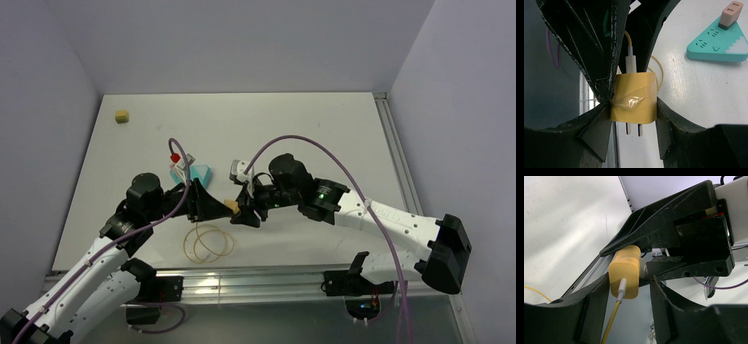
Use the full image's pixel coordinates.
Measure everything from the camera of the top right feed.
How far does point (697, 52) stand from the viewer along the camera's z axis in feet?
1.081

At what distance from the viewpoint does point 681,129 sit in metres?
0.065

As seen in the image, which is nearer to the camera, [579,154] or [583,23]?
[579,154]

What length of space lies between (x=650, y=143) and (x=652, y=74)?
25.5 cm

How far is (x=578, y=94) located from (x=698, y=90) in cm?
31.9

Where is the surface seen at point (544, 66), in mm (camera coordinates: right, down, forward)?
(-291, -52, 420)

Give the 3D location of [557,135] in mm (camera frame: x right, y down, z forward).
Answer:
(-29, 18, 48)

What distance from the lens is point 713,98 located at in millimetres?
329

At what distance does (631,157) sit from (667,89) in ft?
0.607

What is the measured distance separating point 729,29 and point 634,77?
0.335 m

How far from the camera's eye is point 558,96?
387 mm

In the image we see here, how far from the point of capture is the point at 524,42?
457 millimetres

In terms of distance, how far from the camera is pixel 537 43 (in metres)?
0.447

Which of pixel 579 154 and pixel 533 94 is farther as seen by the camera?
pixel 533 94

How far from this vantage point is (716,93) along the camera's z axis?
0.331 metres

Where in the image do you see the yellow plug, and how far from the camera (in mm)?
[633, 98], 112 mm

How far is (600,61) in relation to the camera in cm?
9.9

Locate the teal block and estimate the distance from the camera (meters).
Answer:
(718, 44), 0.322 meters

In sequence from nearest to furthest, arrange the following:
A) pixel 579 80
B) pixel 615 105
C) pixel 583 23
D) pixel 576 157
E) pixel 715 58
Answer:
pixel 576 157, pixel 583 23, pixel 615 105, pixel 715 58, pixel 579 80
